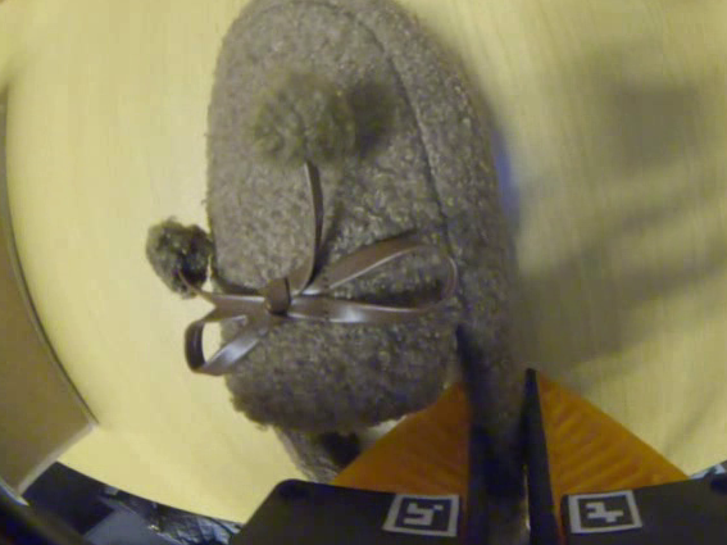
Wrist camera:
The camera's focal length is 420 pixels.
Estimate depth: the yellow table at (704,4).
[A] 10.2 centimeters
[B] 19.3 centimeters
[A]
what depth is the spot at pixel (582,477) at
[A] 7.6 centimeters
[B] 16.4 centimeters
[A]
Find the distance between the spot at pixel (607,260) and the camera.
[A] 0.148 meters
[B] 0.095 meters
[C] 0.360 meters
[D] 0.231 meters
[A]
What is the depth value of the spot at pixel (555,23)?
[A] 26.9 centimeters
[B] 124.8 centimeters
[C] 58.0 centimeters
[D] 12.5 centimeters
[D]
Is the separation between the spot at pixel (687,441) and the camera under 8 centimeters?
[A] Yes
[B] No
[B]
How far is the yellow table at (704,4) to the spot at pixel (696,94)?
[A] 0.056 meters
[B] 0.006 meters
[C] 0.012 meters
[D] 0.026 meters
[A]
